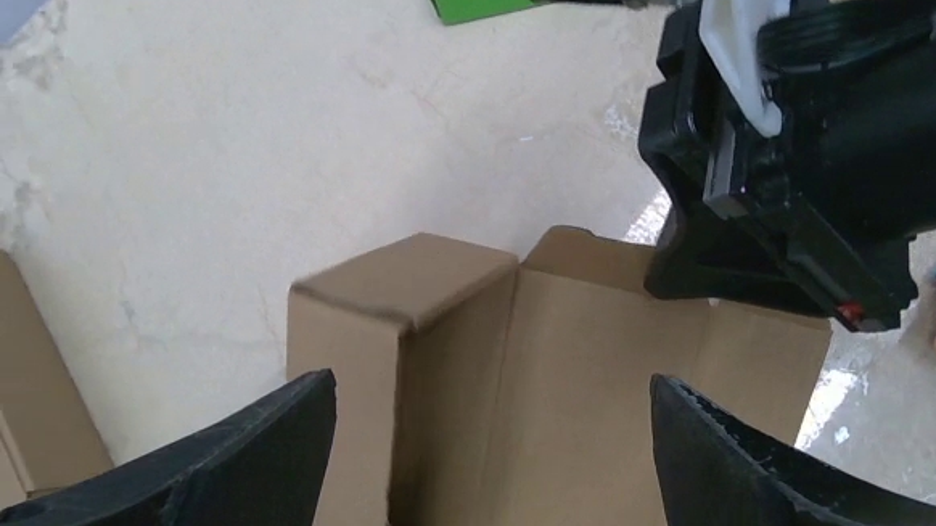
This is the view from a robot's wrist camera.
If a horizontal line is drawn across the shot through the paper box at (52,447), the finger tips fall above it.
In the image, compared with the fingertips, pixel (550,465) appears lower.
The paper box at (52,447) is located 33.5 cm from the end effector's fingertips.
